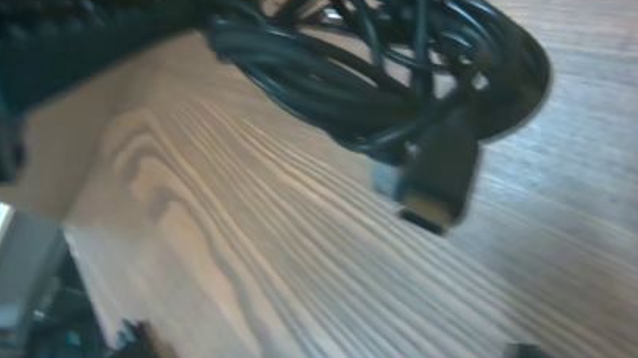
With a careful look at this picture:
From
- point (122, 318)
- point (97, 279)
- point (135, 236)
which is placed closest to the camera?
point (122, 318)

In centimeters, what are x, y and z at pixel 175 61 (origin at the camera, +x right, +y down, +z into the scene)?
(-19.1, -15.7, 68.7)

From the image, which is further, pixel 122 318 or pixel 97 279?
pixel 97 279

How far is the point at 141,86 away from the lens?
757mm

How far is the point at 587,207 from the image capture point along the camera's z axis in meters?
0.233

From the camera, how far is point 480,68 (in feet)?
0.462

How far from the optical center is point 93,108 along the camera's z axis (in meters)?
0.799

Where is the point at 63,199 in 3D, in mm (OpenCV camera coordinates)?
(-406, 32, 817)

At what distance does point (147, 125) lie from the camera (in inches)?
27.02

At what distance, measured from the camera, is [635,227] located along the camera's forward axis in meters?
0.215

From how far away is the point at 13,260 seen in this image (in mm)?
1942

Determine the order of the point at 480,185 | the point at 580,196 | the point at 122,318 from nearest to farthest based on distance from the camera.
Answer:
1. the point at 580,196
2. the point at 480,185
3. the point at 122,318

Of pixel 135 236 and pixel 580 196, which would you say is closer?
pixel 580 196

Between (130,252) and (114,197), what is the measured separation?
12.6cm

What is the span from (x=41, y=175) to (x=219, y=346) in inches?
20.97

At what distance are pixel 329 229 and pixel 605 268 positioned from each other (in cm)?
18.5

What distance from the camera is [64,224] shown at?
82.5cm

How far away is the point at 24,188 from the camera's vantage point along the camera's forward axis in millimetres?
787

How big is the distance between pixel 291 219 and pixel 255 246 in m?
0.046

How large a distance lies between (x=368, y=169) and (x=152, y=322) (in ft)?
0.968

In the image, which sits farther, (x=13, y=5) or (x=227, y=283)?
(x=227, y=283)

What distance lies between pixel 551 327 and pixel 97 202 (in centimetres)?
66.4

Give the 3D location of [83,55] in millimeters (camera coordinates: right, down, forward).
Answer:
(-60, -32, 132)
